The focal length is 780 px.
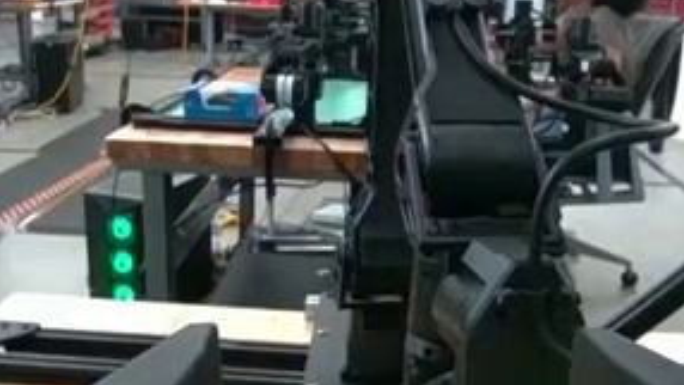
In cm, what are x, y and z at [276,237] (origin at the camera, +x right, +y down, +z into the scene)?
(-21.8, 15.3, 257.5)

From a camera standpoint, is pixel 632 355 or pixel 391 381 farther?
pixel 391 381

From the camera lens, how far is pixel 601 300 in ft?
9.838

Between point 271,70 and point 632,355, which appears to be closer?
point 632,355

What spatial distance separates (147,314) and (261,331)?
0.124 m

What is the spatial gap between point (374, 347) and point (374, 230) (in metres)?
0.109

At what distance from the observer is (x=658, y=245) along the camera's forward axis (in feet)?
11.513

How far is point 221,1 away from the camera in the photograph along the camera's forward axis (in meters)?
5.370

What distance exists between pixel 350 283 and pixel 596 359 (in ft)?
1.781

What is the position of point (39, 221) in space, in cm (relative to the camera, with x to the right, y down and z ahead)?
(-138.8, 13.4, 355.1)

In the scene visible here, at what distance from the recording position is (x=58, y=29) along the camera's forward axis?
5.475 meters

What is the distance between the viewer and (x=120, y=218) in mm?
2350

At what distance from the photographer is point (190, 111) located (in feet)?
6.167

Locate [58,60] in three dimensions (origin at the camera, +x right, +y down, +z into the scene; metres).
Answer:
(-1.954, -0.902, 5.388)

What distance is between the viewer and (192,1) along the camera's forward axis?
537.5 centimetres

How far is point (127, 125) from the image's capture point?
1.787 m

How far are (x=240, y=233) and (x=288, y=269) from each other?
1.150ft

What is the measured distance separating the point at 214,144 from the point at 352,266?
1082mm

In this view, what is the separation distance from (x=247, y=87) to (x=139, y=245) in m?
0.711

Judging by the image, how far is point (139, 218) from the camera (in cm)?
231.2

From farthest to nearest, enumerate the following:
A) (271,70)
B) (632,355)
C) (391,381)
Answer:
(271,70) → (391,381) → (632,355)

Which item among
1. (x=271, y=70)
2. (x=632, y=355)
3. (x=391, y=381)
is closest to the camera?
(x=632, y=355)
